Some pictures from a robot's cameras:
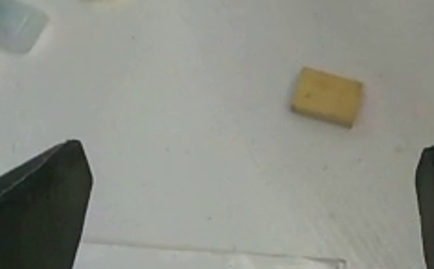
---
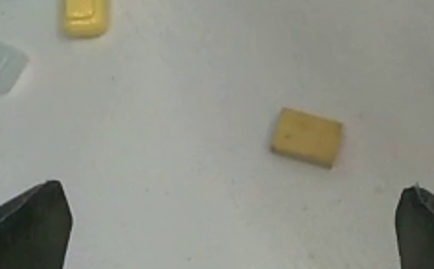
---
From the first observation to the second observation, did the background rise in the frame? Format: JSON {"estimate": "no"}
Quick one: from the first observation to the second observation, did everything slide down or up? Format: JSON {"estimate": "down"}
